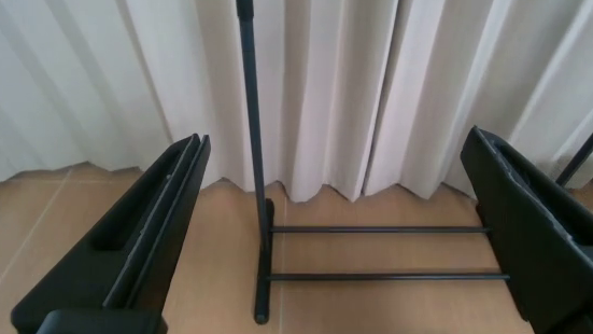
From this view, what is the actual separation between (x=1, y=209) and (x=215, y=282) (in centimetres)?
87.7

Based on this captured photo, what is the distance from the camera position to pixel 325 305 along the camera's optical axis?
1.031m

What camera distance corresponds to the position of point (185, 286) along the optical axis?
1079mm

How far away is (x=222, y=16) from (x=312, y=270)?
0.770 metres

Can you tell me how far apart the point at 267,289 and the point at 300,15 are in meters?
0.757

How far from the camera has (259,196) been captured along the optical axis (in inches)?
36.35

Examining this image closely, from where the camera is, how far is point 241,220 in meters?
1.257

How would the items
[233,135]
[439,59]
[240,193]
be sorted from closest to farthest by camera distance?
[439,59] < [233,135] < [240,193]

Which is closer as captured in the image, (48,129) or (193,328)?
(193,328)

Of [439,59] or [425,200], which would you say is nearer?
[439,59]

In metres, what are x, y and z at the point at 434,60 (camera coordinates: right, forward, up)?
(0.380, 0.949, 0.292)

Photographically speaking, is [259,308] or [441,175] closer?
[259,308]

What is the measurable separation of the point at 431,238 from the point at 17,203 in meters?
1.493

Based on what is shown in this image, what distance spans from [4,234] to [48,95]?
51.9 cm

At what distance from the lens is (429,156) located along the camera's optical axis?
1.151m

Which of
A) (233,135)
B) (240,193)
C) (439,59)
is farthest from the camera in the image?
(240,193)

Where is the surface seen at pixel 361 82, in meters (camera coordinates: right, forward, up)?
(0.178, 0.958, 0.232)

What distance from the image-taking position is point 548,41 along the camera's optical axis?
0.856m

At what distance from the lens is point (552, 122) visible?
3.551 ft

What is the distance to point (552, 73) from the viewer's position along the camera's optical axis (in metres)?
0.984

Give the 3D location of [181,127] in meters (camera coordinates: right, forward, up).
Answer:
(-0.353, 1.105, 0.122)

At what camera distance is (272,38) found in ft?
2.951

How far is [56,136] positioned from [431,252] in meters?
1.346
